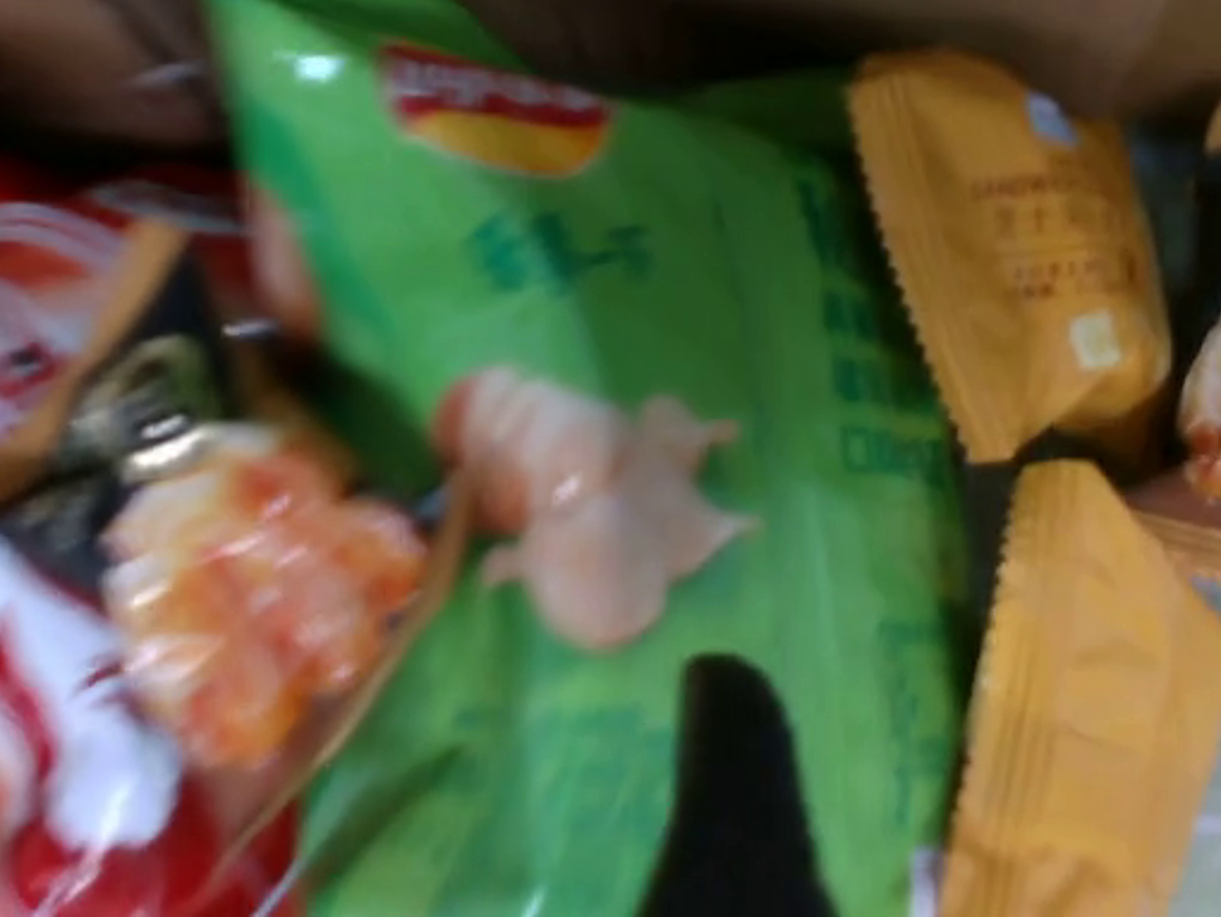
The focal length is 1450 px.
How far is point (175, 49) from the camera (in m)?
0.230
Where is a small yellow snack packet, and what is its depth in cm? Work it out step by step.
Pixel: (1009, 211)
Endpoints: (963, 56), (1075, 435)
Apparent size = sqrt((1075 - 963)^2 + (435 - 56)^2) = 395 px
Physical size: about 6.6 cm
Depth = focal length * physical size / apparent size = 1450 * 6.6 / 395 = 24.2 cm
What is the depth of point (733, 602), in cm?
19.6
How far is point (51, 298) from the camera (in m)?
0.231
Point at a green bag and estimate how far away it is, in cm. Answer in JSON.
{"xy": [626, 252], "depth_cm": 19.8}
